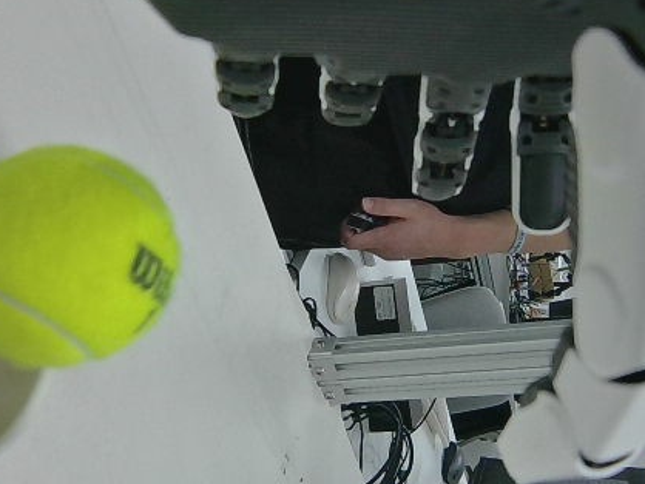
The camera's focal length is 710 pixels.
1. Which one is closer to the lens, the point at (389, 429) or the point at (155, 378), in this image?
the point at (155, 378)
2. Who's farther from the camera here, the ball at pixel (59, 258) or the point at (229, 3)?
The ball at pixel (59, 258) is deeper.
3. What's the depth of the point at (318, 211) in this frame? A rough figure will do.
About 970 millimetres.
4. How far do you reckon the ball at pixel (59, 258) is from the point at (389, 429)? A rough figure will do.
My estimate is 822 millimetres.
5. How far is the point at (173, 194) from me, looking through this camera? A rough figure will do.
509 millimetres or so.
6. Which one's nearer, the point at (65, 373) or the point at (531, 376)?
The point at (65, 373) is nearer the lens.
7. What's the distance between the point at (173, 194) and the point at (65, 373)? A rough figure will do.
Estimated: 160 millimetres.
